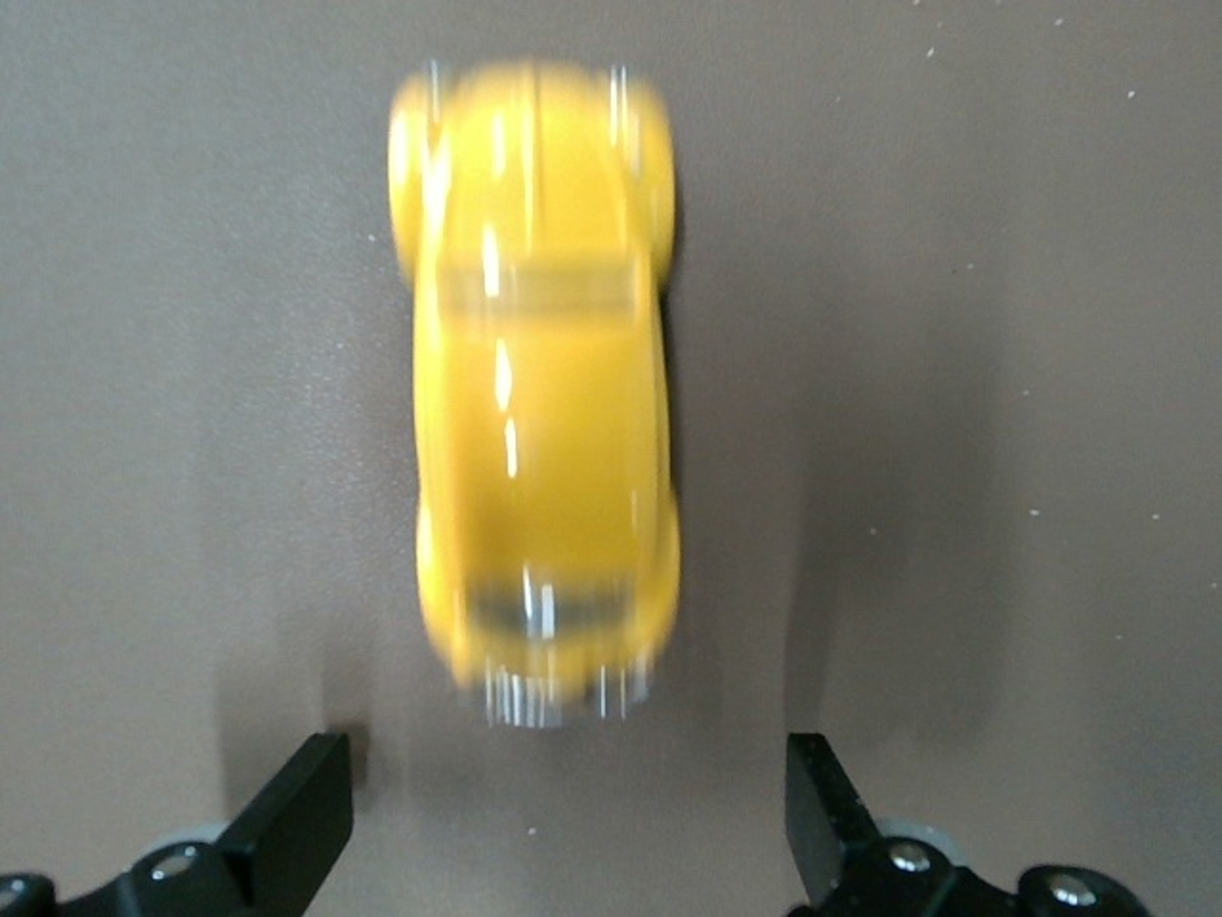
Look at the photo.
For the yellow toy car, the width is 0.040 m.
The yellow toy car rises 0.030 m from the table.
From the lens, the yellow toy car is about 0.109 m away.
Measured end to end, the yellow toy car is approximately 0.126 m.
